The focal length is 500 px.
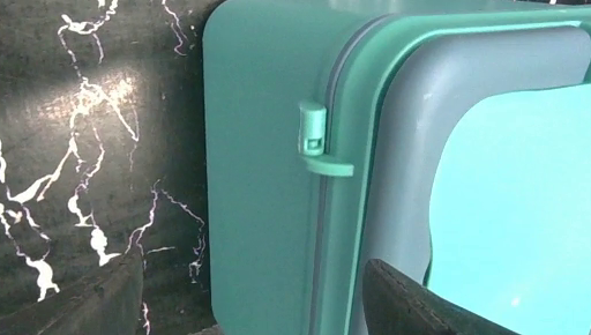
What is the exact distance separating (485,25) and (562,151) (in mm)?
58

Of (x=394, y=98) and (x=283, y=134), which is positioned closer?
(x=394, y=98)

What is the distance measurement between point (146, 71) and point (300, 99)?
11.3 centimetres

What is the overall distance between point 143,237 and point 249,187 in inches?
3.68

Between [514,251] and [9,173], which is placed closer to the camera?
[514,251]

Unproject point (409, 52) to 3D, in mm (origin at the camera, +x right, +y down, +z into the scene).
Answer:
(31, -31, 142)

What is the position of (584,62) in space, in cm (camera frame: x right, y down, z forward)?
(9.1, -3.3, 16.7)

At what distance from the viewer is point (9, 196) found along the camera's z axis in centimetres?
23.5

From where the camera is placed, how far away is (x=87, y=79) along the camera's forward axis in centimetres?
23.6

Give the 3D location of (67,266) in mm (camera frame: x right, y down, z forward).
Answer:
(-126, 54, 263)

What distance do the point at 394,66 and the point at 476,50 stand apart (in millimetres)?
22

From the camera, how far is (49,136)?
0.771 feet

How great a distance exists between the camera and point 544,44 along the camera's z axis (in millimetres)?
154

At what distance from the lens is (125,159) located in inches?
10.20

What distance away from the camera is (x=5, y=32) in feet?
0.694

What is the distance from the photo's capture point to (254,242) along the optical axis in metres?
0.228

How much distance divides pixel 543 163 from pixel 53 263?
0.775 ft

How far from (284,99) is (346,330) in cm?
8.5

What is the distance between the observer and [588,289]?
0.234 m

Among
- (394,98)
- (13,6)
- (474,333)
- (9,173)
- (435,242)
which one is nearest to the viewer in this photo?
(474,333)

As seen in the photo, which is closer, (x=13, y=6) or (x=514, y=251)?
(x=514, y=251)

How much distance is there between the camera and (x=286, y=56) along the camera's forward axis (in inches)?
7.00

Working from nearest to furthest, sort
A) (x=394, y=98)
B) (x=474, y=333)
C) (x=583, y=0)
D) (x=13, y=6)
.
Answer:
1. (x=474, y=333)
2. (x=394, y=98)
3. (x=13, y=6)
4. (x=583, y=0)
